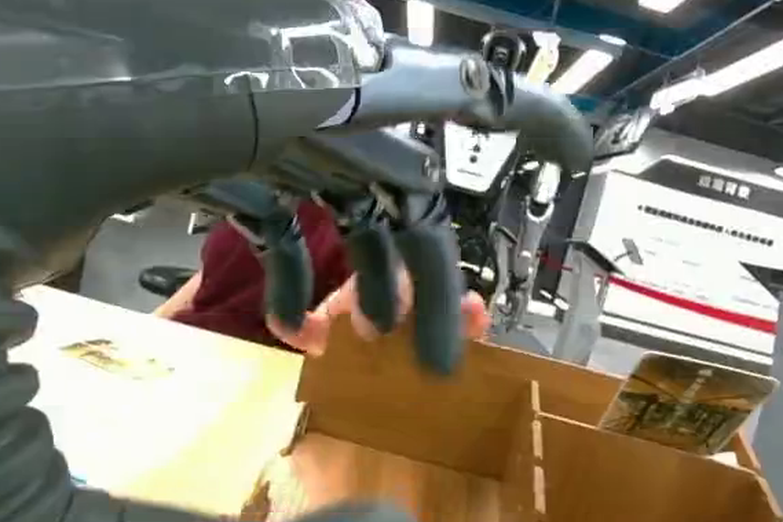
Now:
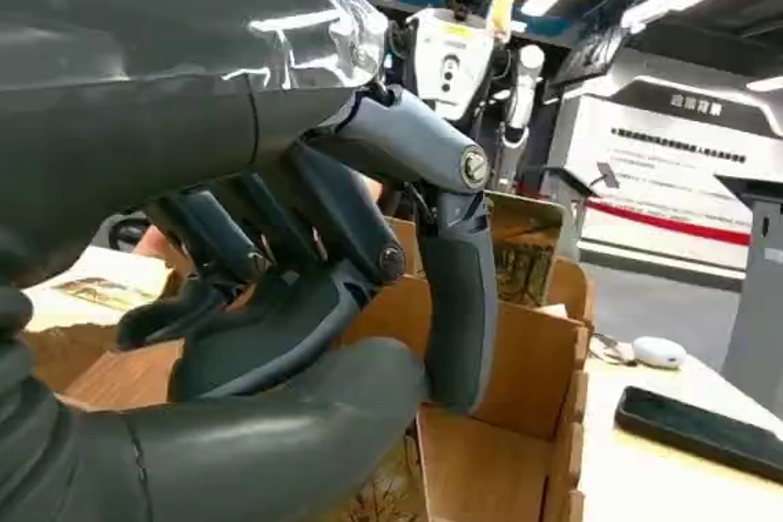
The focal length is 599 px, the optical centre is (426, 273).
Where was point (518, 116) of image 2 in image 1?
[544, 190]
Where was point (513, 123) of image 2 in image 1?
[539, 197]
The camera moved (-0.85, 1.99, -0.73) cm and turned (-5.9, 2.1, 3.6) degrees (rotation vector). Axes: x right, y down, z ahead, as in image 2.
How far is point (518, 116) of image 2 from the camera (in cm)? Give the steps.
Same point in image 1: (544, 190)
Lens distortion: small
With the camera's turn undone = (544, 190) rotated by (5.9, -2.1, -3.6) degrees = (516, 120)
Shift in y = 120 - 116 = 4 px, too small to triangulate
Depth: about 215.0 cm
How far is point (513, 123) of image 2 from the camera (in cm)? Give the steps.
Same point in image 1: (539, 197)
Lens distortion: small
With the camera's turn undone = (539, 197) rotated by (5.9, -2.1, -3.6) degrees = (511, 128)
Shift in y = 128 - 123 = 5 px, too small to triangulate
Depth: about 215.2 cm
